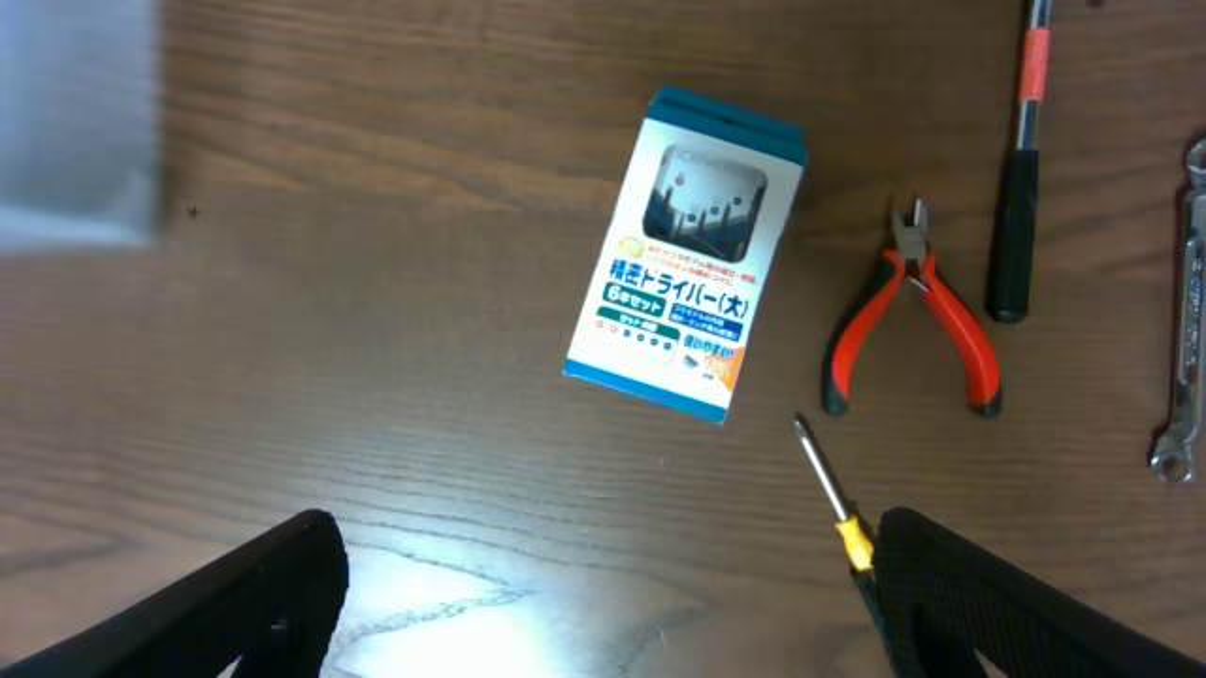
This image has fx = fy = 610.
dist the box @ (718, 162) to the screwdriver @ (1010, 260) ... 15 cm
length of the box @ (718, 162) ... 14 cm
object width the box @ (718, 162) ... 7 cm
